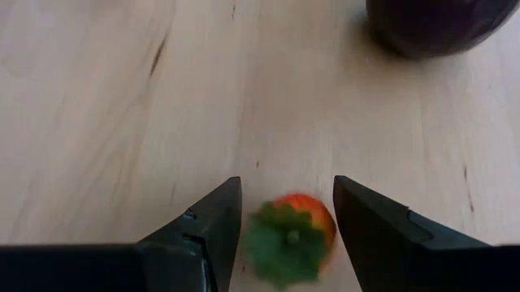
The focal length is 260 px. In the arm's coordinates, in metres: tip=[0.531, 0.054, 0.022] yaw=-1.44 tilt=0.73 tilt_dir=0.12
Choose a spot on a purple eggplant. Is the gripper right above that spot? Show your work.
Purple eggplant: at (431, 27)
Going straight down, the gripper lands at: (280, 197)
Gap right in the image ≈ 0.069 m
Gap up in the image ≈ 0.075 m
Image right, in the arm's axes = (cos(yaw), sin(yaw)) = (cos(-1.44), sin(-1.44)) = (0.130, -0.991)
Image up, in the arm's axes = (-sin(yaw), cos(yaw)) = (0.991, 0.130)
Move = gap right * image right + gap up * image up = 0.069 * (0.130, -0.991) + 0.075 * (0.991, 0.130) = (0.083, -0.059) m
Goal = tip + move = (0.531, 0.054) + (0.083, -0.059) = (0.614, -0.005) m
Distance to move = sqrt(0.083^2 + (-0.059)^2) = 0.102 m
Lined up (within 0.02 m)? 0.102 >= 0.02, so no
